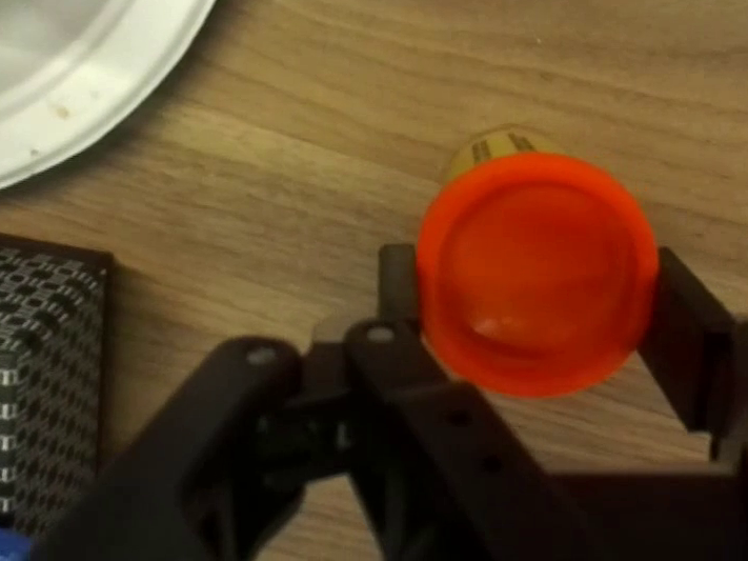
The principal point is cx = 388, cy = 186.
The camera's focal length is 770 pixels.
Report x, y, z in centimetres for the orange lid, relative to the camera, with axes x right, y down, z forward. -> (2.9, 1.1, 15.3)
